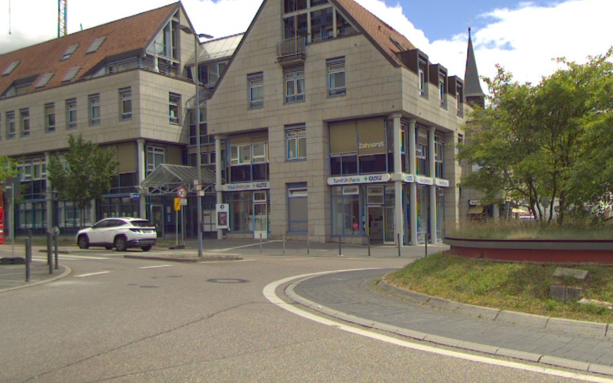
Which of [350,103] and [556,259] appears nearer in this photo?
[556,259]

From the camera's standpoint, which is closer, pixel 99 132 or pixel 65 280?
pixel 65 280

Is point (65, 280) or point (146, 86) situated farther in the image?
point (146, 86)

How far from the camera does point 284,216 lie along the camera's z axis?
112 ft

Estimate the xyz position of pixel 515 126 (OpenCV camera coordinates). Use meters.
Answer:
(4.55, -1.38, 12.48)

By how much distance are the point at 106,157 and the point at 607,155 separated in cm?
3076

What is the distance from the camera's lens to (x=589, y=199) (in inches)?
524

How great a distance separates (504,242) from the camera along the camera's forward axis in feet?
35.5

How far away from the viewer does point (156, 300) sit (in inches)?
376

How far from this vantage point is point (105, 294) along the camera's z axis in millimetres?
10155

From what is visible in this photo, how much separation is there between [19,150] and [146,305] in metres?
41.3

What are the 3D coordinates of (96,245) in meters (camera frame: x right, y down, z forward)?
(-9.78, 2.43, 26.18)

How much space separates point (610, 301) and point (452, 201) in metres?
30.6

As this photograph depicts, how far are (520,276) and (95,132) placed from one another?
3524 cm

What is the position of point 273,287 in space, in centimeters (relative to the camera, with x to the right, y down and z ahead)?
(-70, 193, 1170)

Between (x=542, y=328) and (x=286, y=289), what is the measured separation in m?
5.09

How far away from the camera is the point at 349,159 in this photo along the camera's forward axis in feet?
107

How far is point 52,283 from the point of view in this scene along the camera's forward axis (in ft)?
37.6

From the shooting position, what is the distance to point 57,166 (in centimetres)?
3427

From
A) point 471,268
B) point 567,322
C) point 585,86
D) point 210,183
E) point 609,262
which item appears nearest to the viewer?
point 567,322

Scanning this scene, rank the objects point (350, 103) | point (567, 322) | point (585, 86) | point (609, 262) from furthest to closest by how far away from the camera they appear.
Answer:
point (350, 103) → point (585, 86) → point (609, 262) → point (567, 322)

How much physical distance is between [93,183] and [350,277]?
84.0 ft

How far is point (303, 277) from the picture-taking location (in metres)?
13.8
